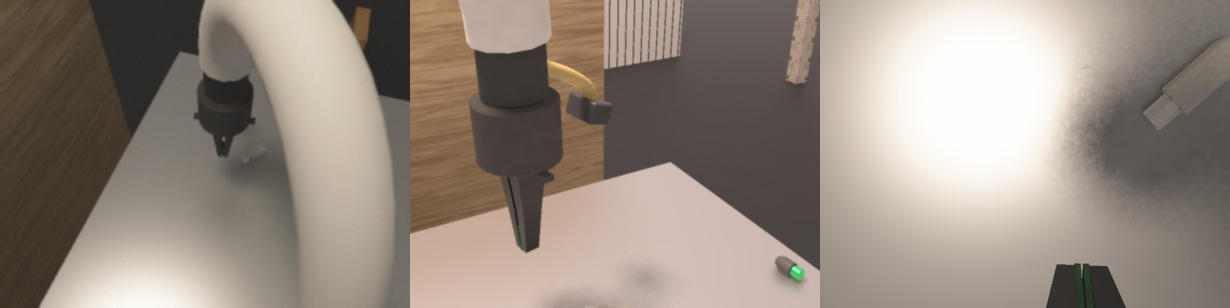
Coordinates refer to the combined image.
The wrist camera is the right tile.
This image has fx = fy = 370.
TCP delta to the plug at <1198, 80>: right 2.4 in, up 2.4 in and forward 3.0 in
